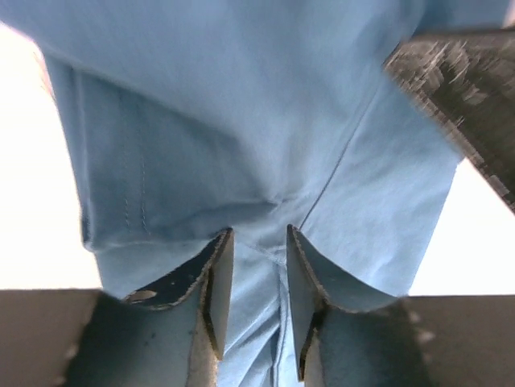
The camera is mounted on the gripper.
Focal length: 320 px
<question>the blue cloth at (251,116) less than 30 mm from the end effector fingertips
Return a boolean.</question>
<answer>False</answer>
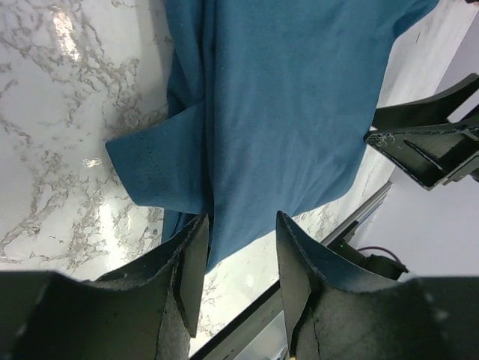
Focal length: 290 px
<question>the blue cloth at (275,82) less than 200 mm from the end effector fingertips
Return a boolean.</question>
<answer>True</answer>
